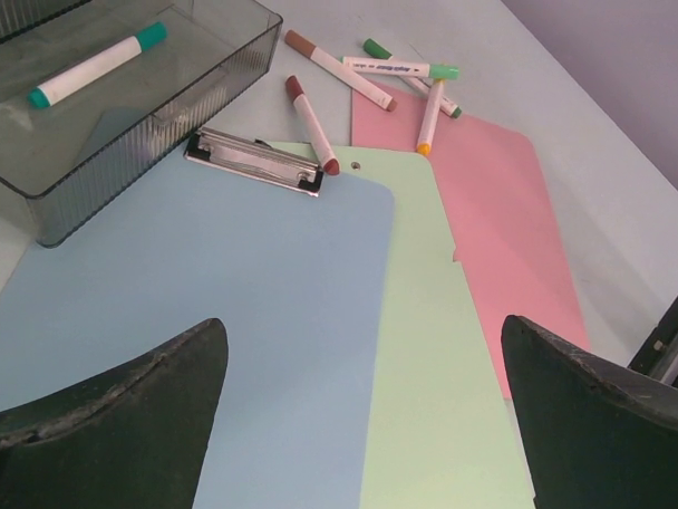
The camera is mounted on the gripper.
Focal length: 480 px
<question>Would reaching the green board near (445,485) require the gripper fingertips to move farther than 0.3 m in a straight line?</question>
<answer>no</answer>
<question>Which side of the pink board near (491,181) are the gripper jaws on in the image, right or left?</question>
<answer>left</answer>
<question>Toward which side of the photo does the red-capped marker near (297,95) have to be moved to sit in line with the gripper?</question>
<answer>right</answer>
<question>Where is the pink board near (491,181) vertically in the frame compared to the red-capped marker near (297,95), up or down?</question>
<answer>down</answer>
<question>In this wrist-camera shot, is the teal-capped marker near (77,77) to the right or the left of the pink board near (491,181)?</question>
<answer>left</answer>
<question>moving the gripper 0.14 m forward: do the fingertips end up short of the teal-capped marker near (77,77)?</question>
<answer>yes</answer>
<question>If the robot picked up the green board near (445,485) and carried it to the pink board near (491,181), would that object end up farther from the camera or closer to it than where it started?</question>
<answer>farther</answer>
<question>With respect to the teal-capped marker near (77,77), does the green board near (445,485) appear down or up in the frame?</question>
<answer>down</answer>
